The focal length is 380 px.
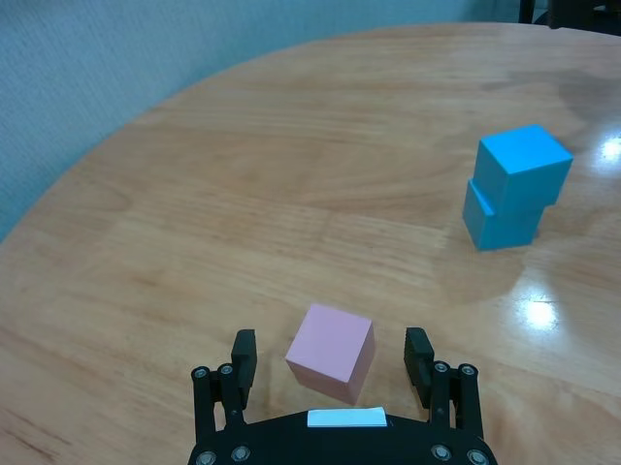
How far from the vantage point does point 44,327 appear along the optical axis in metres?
0.242

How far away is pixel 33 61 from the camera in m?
0.330

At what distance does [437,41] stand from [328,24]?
266 millimetres

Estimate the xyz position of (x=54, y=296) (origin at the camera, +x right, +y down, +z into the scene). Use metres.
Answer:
(-0.172, 0.042, 0.259)

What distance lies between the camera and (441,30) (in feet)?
1.359

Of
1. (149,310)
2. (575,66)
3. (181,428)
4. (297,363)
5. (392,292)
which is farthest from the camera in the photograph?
(575,66)

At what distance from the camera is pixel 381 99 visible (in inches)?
13.60

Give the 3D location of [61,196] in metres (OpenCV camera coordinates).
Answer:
(-0.221, -0.036, 0.341)

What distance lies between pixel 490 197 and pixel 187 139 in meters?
0.277

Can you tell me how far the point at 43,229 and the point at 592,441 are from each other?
38.0 cm

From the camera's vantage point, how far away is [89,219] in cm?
31.0

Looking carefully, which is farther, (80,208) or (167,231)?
(80,208)

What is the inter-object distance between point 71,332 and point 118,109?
0.859ft

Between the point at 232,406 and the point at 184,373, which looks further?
the point at 184,373

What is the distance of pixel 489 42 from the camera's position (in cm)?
37.7

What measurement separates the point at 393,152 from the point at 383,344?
0.158 m

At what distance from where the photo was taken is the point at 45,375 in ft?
0.715

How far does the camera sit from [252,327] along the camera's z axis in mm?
213

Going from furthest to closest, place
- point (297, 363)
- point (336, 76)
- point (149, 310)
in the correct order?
point (336, 76)
point (149, 310)
point (297, 363)

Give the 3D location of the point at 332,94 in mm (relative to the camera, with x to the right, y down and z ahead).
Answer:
(25, -138, 368)

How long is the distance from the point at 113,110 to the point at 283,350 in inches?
13.22

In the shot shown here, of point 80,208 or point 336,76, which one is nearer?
point 80,208

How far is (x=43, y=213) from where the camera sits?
0.329 m
